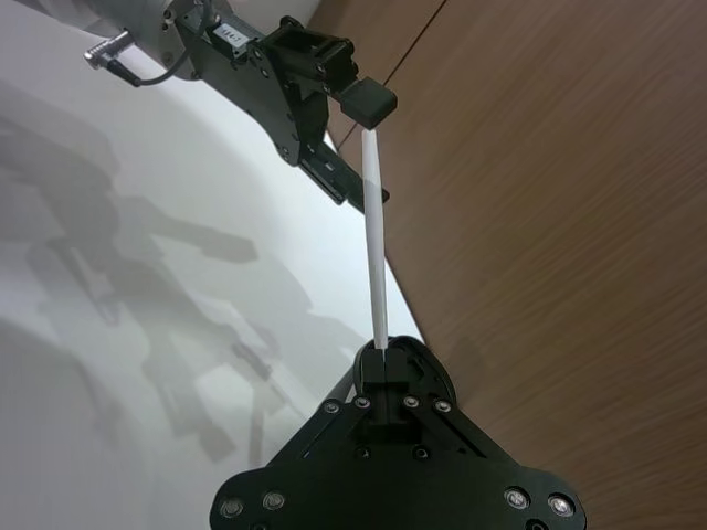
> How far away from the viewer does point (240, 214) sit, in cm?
roughly 48.0 centimetres
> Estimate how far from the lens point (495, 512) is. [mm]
roughly 98 millimetres
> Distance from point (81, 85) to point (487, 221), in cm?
roughly 45.8 centimetres
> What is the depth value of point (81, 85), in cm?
roughly 44.6 centimetres
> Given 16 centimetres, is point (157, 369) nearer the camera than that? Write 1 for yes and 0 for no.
0
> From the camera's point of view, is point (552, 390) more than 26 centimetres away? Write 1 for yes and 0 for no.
1
